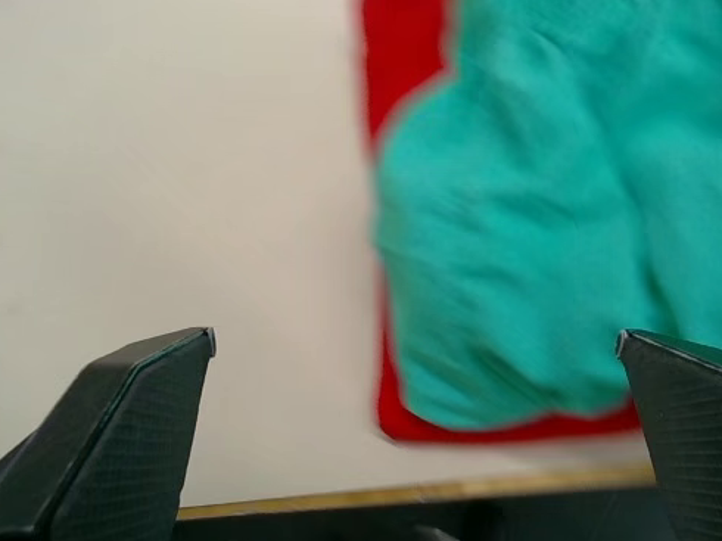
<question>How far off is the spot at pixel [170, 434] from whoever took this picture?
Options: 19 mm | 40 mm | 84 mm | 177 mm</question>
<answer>84 mm</answer>
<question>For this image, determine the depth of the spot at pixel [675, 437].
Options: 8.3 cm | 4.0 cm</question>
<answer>8.3 cm</answer>
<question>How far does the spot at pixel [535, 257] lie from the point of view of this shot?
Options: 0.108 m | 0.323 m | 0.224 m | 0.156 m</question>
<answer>0.156 m</answer>
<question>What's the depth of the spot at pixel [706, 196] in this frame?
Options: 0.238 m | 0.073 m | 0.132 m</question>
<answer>0.132 m</answer>
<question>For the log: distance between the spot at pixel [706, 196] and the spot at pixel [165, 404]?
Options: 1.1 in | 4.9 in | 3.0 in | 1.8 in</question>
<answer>4.9 in</answer>
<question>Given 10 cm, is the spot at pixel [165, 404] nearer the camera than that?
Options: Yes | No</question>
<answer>Yes</answer>
